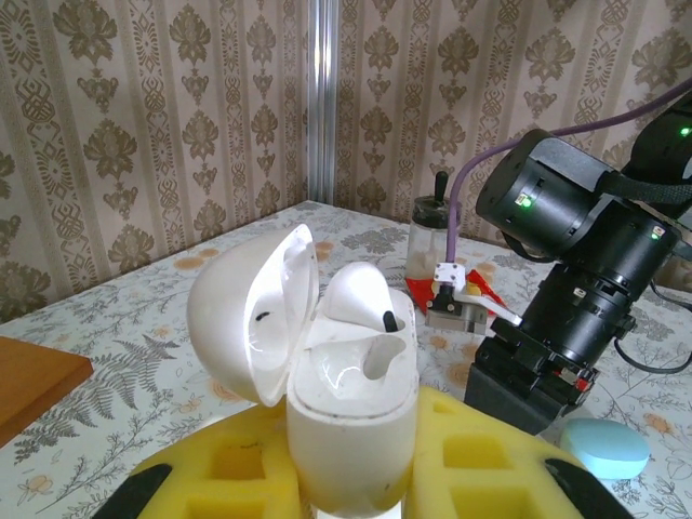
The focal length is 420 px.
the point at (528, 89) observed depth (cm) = 65
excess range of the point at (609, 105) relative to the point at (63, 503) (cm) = 32
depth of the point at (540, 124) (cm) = 66
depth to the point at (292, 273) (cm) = 8
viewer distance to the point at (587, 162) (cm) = 26
